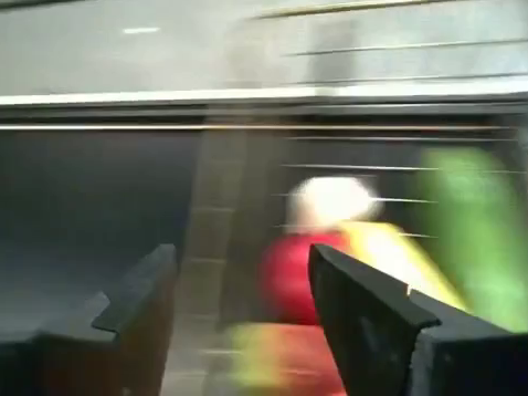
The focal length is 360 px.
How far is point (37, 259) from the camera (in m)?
0.371
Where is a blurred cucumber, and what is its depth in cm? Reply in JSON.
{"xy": [479, 231], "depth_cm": 24.1}
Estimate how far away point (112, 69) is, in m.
1.404
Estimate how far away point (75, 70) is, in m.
1.449
